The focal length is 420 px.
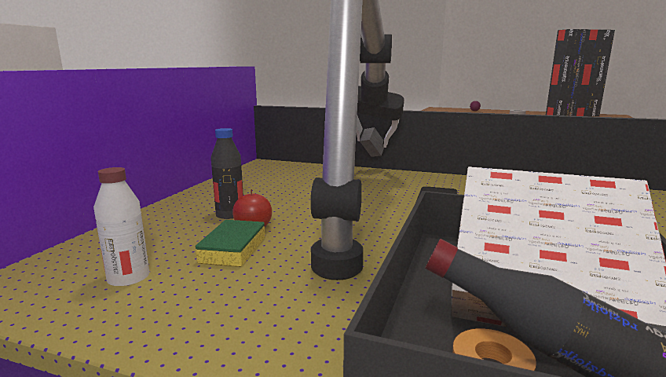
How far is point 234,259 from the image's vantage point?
58.6cm

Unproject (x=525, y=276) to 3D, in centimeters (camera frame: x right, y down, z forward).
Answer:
(15.8, 7.2, 34.2)

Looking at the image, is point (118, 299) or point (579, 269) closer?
point (579, 269)

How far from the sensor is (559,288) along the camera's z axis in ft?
1.081

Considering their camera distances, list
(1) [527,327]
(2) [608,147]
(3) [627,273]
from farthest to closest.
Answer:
(2) [608,147]
(3) [627,273]
(1) [527,327]

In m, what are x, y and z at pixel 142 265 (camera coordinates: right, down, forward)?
(-0.251, 0.102, 0.552)

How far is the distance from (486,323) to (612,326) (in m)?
0.156

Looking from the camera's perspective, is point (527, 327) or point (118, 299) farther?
point (118, 299)

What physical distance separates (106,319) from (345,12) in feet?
1.513

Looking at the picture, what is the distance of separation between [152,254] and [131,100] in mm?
318

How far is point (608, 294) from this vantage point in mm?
394

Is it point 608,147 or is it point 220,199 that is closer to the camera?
point 220,199

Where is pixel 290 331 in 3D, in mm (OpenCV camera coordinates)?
(-46, 153, 449)

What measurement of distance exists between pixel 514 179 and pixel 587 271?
136mm

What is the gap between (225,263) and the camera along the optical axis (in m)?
0.590

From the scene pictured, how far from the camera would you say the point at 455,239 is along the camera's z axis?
0.673 m

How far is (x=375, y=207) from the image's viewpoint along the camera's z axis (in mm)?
828

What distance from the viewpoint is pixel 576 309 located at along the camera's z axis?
319 mm

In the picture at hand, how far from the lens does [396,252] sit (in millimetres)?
471

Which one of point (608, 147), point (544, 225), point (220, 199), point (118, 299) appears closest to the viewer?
point (544, 225)

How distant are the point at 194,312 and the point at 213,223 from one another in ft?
0.929

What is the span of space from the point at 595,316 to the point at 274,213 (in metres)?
0.576

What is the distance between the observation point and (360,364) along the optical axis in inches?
12.81
